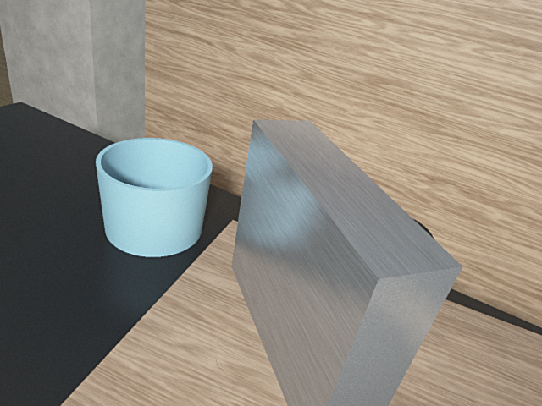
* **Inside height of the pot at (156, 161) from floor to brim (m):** 0.085 metres
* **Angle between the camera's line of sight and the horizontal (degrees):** 32 deg
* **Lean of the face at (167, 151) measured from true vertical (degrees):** 3 deg
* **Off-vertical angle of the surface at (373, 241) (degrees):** 90 deg
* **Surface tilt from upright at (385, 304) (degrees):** 0 deg
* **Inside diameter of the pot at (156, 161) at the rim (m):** 0.116 metres
